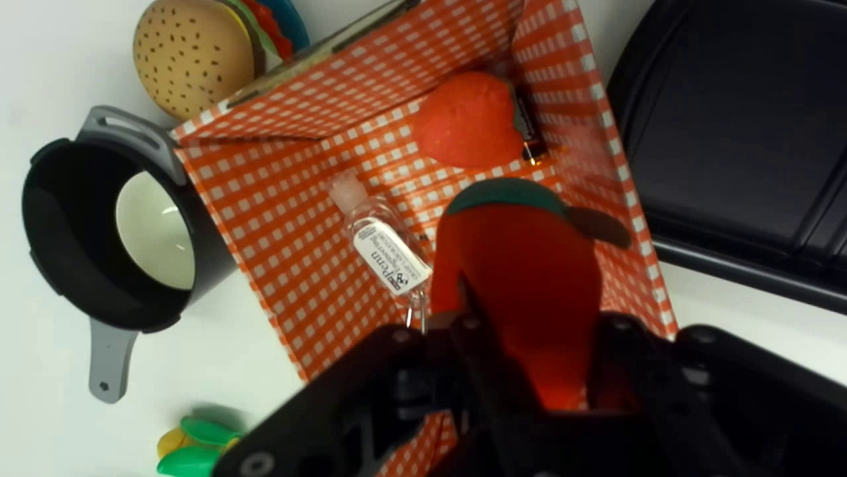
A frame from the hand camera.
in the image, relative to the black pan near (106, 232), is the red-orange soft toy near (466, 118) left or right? right
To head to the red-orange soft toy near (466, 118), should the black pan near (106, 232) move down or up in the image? up
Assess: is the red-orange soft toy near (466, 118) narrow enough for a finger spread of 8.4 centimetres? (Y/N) Y.
